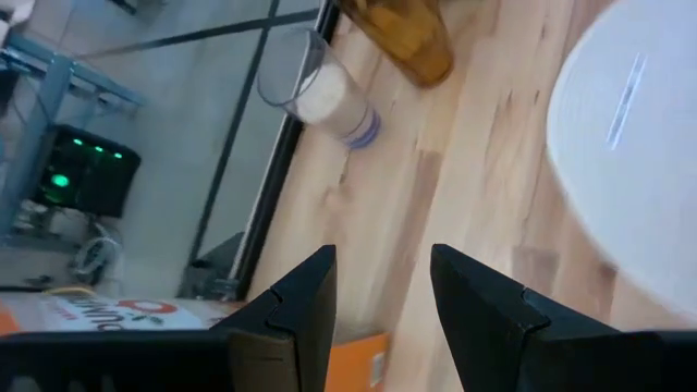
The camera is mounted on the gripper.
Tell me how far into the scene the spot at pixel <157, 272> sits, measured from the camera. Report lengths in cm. 206.5 centimetres
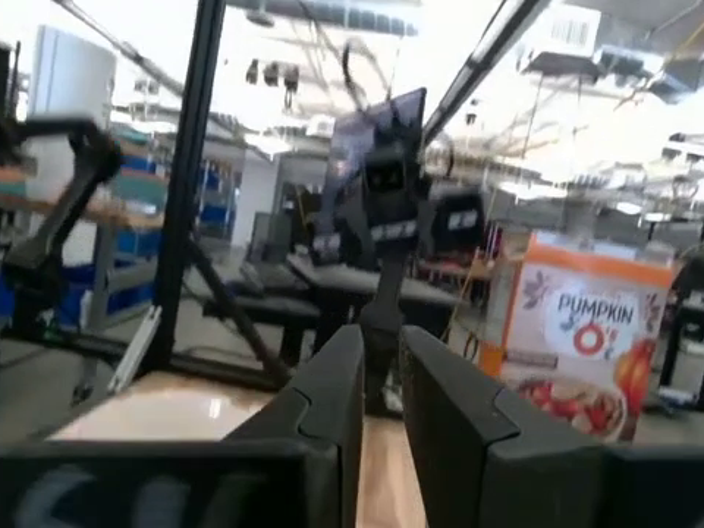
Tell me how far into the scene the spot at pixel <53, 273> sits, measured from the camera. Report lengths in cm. 82.1 centimetres
